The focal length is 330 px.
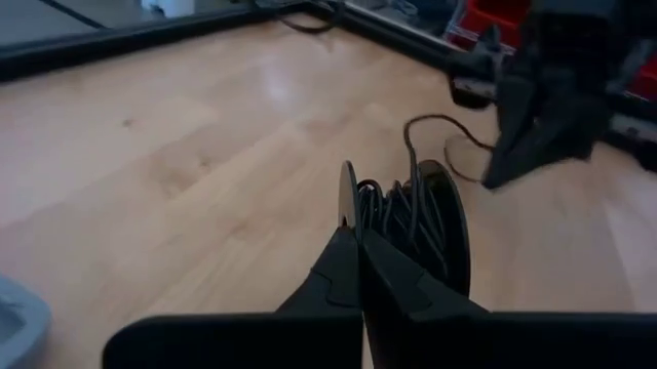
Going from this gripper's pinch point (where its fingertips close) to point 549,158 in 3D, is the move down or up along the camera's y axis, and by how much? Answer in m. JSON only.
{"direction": "up", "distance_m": 0.039}

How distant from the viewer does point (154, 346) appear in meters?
0.036

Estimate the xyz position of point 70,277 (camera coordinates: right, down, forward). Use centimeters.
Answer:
(-12.4, 4.3, 15.6)

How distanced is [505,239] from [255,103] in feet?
0.807

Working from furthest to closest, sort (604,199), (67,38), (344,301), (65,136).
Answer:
1. (604,199)
2. (67,38)
3. (65,136)
4. (344,301)

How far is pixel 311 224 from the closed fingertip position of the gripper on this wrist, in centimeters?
11.2

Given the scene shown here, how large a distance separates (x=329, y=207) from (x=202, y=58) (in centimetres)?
23.3

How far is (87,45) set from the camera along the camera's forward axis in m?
0.284

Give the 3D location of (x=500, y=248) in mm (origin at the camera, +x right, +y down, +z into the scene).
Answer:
(128, 47, 250)

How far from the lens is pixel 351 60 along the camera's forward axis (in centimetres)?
45.5

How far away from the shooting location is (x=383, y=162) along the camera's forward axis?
293 millimetres

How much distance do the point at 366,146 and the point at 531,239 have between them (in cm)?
15.7

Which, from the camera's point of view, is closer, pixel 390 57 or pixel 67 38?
pixel 67 38

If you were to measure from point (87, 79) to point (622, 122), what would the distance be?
400 millimetres

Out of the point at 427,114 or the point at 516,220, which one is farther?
the point at 427,114

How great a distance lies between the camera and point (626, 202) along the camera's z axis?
357 mm

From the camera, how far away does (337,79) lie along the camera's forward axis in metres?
0.398

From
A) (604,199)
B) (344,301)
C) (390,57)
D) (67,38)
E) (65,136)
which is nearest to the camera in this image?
(344,301)

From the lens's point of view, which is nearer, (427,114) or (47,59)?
(47,59)

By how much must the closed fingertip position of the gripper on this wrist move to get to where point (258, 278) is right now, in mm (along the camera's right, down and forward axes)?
(-50, 31, 72)

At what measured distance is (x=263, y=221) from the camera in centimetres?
21.0

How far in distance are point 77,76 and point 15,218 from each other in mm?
157

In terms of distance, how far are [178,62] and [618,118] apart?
1.218 feet

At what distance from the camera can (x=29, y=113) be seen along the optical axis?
8.97 inches

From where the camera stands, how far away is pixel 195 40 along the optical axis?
0.380 m

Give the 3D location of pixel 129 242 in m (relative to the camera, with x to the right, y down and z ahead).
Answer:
(-0.108, 0.030, 0.177)

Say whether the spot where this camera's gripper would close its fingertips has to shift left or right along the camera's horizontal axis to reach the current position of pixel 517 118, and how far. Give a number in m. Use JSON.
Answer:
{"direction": "right", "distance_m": 0.126}
